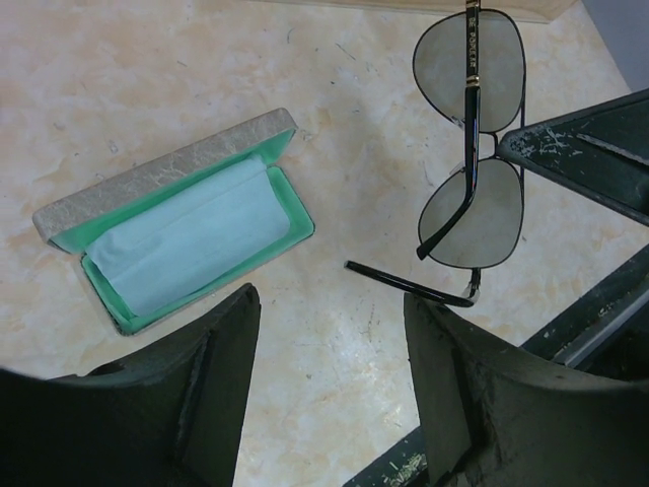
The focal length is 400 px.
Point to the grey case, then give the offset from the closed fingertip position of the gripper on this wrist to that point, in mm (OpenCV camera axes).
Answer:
[152,179], offset (-100, -56, 71)

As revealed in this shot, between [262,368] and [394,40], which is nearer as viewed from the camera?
[262,368]

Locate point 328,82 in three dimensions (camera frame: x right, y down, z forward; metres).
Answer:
(-0.002, -0.150, 0.367)

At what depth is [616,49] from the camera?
1.691ft

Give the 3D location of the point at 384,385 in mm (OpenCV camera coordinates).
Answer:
(46, 117, 330)

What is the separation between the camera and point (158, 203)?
0.265 metres

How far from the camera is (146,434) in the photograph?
61mm

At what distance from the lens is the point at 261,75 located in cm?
34.6

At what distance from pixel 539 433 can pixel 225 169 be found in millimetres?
267

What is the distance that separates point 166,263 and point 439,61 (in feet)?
0.731

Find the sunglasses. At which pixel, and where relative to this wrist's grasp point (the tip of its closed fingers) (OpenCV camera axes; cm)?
(473,215), offset (7.5, -3.4, 6.1)

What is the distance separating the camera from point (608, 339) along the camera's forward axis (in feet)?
1.368

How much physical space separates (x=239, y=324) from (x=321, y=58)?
0.321 metres

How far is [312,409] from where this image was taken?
0.307 metres

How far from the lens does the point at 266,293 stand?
31.2 centimetres

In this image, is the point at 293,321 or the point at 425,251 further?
the point at 293,321

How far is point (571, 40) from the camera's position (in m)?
0.495

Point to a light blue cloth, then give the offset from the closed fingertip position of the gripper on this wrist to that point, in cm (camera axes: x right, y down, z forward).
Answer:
[183,241], offset (-10.9, -2.1, 14.3)

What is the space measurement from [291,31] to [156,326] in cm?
28.2

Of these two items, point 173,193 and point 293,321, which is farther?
point 293,321
